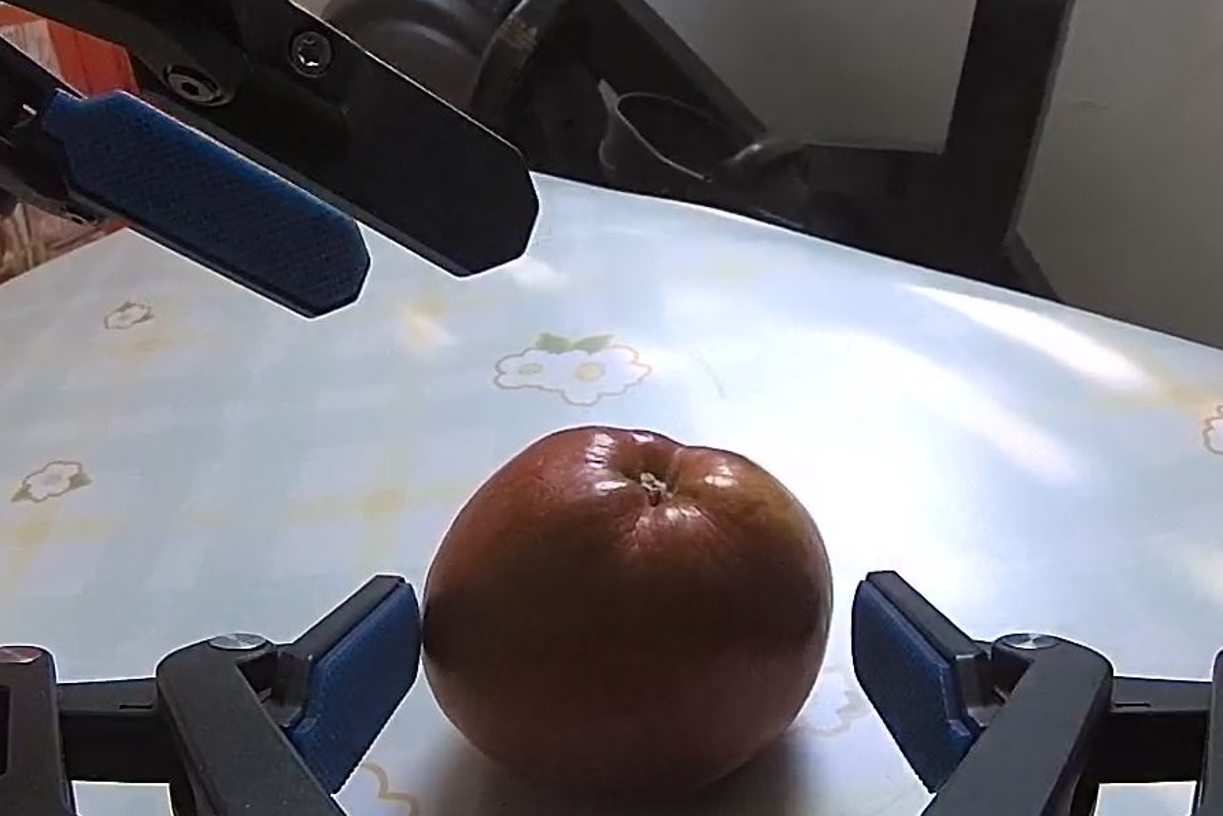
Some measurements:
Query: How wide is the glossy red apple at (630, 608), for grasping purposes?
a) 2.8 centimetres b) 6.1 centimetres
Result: b) 6.1 centimetres
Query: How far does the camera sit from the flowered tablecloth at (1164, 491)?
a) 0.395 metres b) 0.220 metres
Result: b) 0.220 metres
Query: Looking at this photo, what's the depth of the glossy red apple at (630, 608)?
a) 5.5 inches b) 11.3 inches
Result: a) 5.5 inches
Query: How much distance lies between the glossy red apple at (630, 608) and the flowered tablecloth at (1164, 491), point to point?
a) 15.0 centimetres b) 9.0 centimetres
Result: a) 15.0 centimetres
